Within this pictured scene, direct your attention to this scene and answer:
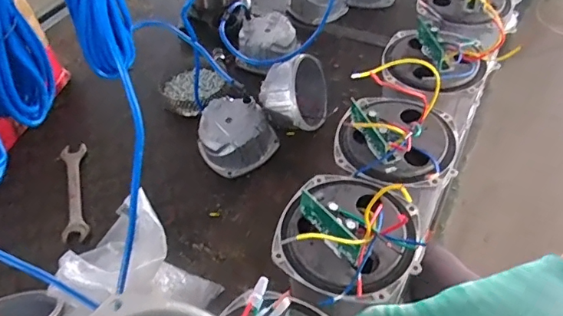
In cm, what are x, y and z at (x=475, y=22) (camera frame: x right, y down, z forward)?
(28.1, -19.7, 66.0)

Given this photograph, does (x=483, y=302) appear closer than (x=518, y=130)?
Yes

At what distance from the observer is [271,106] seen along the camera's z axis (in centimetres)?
79.5

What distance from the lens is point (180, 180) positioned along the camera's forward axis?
80.9cm

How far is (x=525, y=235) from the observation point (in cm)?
176.9

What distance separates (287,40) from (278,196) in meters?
0.36

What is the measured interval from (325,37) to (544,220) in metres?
1.55

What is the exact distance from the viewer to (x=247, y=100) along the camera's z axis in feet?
2.54

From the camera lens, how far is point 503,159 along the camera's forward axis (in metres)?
1.99

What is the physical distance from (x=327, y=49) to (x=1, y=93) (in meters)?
0.71

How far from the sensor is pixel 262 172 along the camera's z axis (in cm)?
80.4

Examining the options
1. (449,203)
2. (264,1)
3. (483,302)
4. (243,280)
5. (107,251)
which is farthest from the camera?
(449,203)

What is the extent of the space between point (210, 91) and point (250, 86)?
0.10 m

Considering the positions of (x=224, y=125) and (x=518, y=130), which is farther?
(x=518, y=130)

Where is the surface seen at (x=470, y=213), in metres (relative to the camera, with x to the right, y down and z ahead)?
(0.715, 0.210, 1.720)

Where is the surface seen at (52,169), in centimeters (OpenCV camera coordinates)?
(-45.3, 2.2, 89.9)

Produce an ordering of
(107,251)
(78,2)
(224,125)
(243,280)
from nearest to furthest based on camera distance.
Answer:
(78,2), (107,251), (243,280), (224,125)

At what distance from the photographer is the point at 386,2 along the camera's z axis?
1116mm

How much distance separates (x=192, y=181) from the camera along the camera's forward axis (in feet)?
2.64

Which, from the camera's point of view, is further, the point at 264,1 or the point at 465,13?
the point at 264,1

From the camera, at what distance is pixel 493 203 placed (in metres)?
1.80

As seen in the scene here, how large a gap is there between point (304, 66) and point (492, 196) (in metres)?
1.28

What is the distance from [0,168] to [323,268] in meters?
0.32
